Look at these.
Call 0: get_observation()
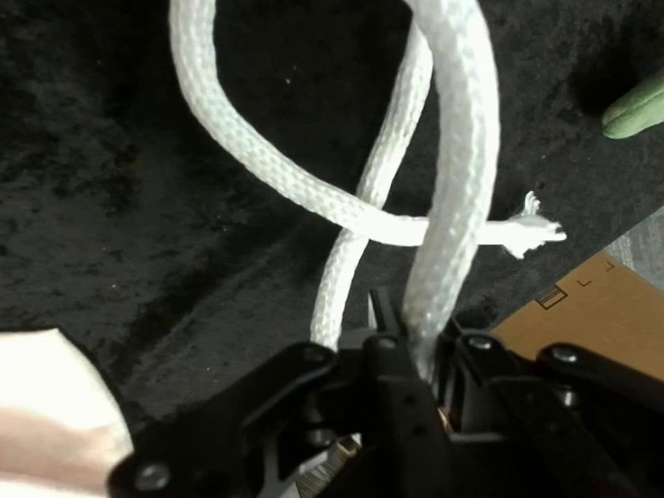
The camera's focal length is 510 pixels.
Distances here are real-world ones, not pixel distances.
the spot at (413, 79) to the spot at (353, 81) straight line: 24 millimetres
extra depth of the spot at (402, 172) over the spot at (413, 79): 39 millimetres
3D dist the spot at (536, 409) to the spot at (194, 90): 140 millimetres
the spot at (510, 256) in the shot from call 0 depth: 302 millimetres
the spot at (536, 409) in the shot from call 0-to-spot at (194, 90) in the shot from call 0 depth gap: 74 millimetres
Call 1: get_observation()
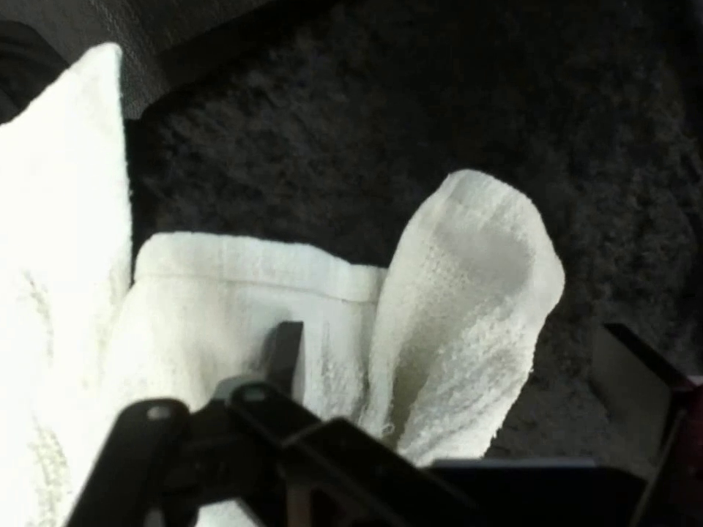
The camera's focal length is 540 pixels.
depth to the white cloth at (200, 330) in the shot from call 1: 173 millimetres
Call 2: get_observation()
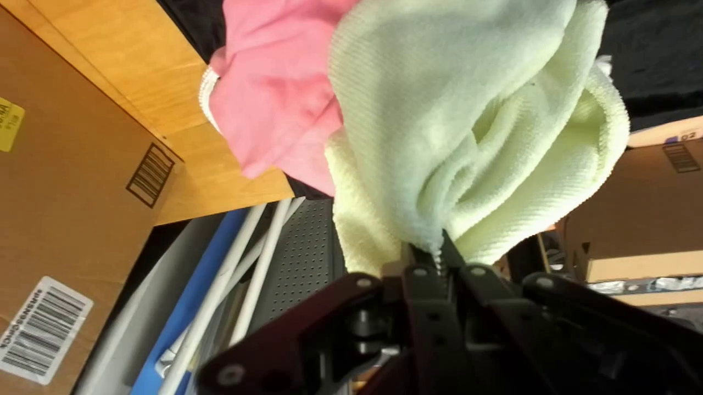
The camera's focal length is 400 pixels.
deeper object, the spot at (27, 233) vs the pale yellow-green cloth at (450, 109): the spot at (27, 233)
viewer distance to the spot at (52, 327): 351 millimetres
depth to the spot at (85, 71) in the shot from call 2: 440 millimetres
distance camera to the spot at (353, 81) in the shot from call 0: 208 millimetres
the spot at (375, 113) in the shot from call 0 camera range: 220 millimetres
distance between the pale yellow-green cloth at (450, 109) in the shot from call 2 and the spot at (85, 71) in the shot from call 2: 453 millimetres
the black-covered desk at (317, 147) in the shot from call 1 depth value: 190 millimetres
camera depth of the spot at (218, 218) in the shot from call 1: 192 millimetres
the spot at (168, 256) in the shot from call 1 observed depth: 177 millimetres
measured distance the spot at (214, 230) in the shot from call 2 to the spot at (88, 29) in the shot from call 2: 1104 millimetres
